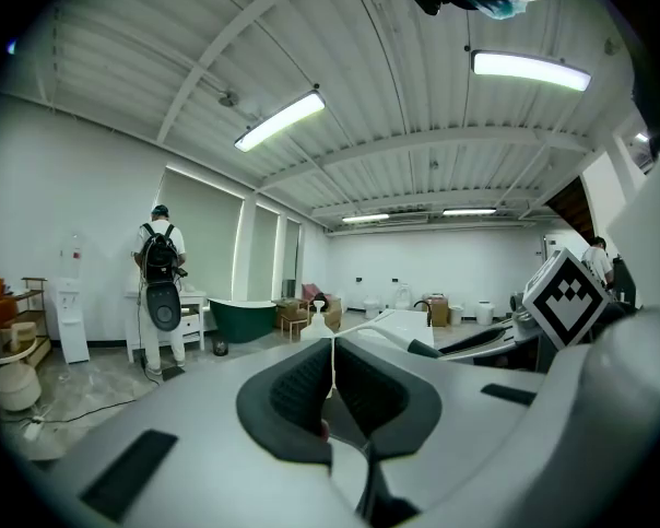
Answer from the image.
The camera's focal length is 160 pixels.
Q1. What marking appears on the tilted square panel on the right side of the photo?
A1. A black-and-white diamond with a blocky design

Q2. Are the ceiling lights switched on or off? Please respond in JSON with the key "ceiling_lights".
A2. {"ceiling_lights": "on"}

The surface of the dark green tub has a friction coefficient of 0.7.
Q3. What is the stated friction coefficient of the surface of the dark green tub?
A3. The stated friction coefficient of the tub's surface is 0.7.

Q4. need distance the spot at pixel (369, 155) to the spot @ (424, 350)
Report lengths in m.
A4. 2.5 m

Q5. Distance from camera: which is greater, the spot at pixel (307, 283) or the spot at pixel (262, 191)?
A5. The spot at pixel (307, 283)

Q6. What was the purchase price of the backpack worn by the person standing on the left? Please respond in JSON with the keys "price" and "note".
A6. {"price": null, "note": "The price cannot be determined from the photo."}

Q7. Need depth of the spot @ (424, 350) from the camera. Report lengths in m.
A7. 0.2 m

